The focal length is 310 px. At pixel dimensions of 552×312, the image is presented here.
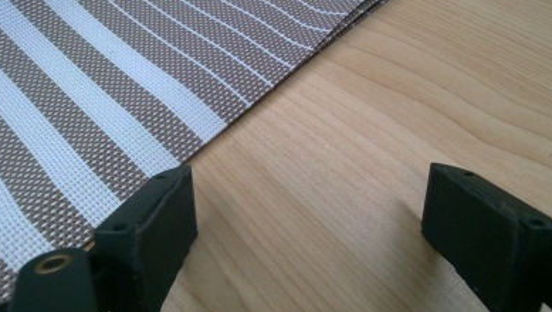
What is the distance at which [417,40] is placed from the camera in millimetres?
147

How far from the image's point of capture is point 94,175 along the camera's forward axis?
0.372 feet

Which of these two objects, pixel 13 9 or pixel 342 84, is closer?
pixel 342 84

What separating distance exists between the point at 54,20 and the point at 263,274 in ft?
0.527

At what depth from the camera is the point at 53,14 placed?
0.158 metres

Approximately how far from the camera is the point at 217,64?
14.0 centimetres

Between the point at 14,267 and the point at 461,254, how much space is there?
0.424 ft

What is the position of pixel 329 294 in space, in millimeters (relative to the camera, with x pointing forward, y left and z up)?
(92, -16, -42)

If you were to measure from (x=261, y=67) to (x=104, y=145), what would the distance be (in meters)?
0.072

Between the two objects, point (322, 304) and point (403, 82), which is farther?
point (403, 82)

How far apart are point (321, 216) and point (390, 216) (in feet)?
0.078

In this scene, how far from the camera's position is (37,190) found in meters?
0.111

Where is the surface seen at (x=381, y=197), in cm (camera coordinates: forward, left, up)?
(10.7, -3.7, -1.5)

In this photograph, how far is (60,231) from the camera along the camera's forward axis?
0.103m

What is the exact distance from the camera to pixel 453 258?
0.075m

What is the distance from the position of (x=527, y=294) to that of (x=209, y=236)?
8.5 centimetres

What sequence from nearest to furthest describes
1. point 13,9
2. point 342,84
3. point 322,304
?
point 322,304, point 342,84, point 13,9

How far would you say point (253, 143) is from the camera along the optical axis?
4.72 inches

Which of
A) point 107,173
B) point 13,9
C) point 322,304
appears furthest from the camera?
point 13,9

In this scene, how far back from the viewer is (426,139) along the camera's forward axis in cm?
11.9

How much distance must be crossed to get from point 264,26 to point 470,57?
0.323 feet

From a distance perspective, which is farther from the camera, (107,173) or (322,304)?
(107,173)

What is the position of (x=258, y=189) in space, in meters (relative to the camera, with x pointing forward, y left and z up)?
(0.110, 0.006, -0.012)
